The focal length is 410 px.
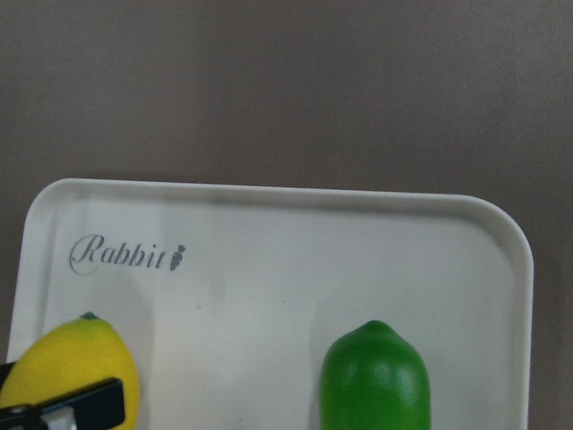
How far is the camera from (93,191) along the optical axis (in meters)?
0.280

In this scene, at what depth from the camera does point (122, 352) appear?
8.57 inches

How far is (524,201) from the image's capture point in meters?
0.210

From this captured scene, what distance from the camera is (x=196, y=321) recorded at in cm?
25.1

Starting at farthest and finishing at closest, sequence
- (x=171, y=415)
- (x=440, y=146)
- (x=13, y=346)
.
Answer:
1. (x=13, y=346)
2. (x=171, y=415)
3. (x=440, y=146)

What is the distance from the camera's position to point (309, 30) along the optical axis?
252 mm

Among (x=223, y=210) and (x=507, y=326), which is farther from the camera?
(x=223, y=210)

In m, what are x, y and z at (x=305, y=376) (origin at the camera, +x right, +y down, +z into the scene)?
(0.010, 0.090, 0.229)

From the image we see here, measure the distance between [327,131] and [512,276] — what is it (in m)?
0.125

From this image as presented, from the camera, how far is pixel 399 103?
233mm

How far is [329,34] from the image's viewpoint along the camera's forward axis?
24.8cm

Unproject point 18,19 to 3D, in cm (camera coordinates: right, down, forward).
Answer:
(-21.0, -15.2, 32.1)

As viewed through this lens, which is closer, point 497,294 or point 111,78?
point 497,294

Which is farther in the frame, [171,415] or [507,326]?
[171,415]

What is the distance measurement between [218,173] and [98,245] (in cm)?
9.6

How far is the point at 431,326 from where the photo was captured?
0.214 meters

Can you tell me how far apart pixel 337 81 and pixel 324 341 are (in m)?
0.150

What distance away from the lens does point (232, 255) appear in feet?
0.817

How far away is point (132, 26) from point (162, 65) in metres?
0.041

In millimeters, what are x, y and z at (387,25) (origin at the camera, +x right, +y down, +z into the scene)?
(58, -109, 239)

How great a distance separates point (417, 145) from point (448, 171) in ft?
0.071

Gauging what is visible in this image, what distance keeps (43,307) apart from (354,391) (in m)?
0.223

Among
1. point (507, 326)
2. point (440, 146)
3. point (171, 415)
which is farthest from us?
point (171, 415)
